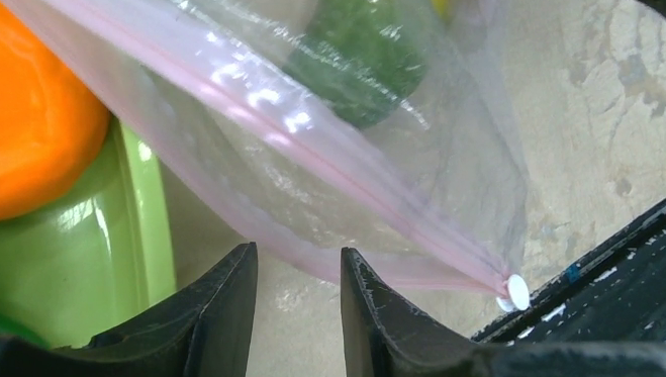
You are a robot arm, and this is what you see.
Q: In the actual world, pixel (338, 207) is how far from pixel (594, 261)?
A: 180 mm
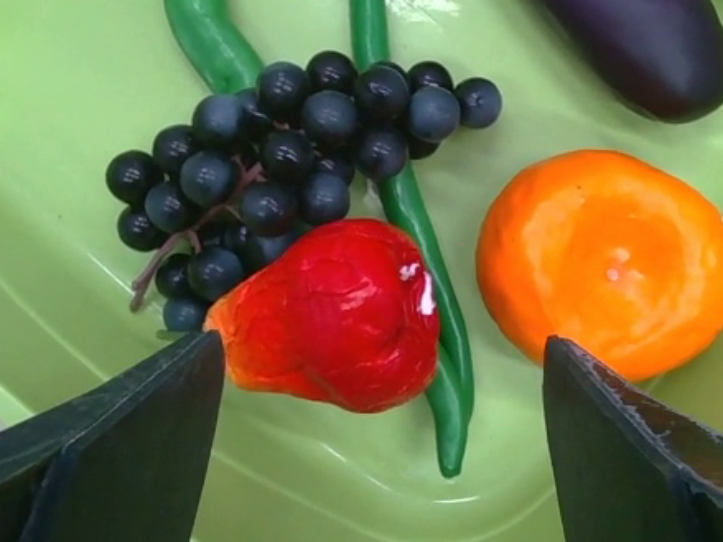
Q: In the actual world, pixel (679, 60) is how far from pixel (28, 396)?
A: 229 mm
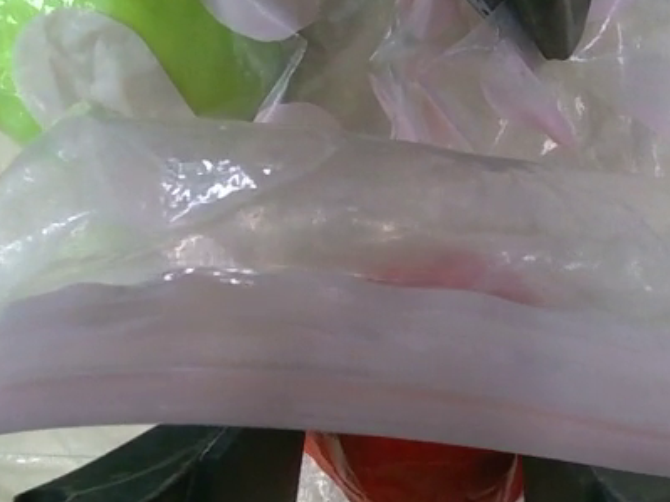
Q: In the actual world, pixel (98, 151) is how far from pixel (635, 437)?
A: 122 mm
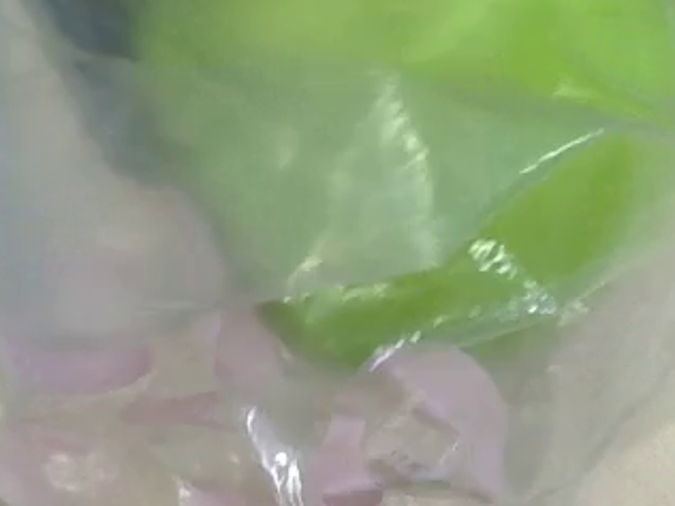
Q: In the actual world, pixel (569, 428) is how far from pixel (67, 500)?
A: 104 mm
